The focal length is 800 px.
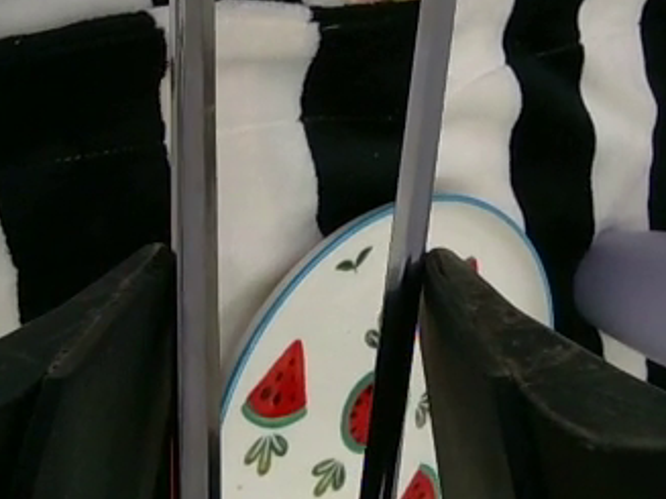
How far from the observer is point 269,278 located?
0.311 metres

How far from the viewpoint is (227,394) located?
29.9cm

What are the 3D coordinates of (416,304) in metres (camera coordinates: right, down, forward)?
(0.014, 0.009, 0.139)

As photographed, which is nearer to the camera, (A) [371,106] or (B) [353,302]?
(A) [371,106]

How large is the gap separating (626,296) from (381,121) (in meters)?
0.182

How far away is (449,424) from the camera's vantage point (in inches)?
4.32

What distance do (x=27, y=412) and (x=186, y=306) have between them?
6.2 cm

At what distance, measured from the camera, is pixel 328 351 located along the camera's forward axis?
33.9 centimetres

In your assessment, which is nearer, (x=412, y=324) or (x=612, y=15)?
(x=412, y=324)

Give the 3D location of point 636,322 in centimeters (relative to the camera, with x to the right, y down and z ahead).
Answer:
(15.7, 3.7, 41.8)

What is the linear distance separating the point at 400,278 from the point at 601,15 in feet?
1.024

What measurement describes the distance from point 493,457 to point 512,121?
311mm

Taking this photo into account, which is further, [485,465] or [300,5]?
[300,5]

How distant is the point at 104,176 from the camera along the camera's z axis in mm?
257

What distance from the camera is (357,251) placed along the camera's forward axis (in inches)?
13.00

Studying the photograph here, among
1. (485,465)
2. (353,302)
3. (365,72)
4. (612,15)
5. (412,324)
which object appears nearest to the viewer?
(485,465)

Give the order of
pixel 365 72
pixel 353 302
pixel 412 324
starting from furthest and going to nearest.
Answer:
pixel 353 302 → pixel 365 72 → pixel 412 324

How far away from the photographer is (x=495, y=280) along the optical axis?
0.394m

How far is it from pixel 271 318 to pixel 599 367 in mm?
214

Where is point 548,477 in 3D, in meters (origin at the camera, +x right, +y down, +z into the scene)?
(0.016, 0.017, 0.061)

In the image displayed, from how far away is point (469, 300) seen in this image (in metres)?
0.112

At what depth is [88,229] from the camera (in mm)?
258

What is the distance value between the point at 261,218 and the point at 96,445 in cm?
20.8
